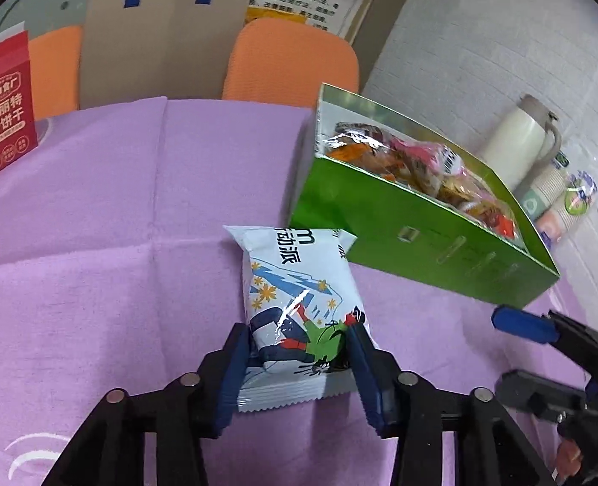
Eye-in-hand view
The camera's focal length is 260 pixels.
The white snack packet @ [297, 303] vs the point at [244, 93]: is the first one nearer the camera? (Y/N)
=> Y.
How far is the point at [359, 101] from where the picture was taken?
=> Around 28.1 centimetres.
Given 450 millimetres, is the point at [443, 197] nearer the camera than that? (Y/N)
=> Y.
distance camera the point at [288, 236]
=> Around 13.2 centimetres.
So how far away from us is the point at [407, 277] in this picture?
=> Around 18.8 centimetres.
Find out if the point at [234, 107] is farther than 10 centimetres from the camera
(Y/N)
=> Y.
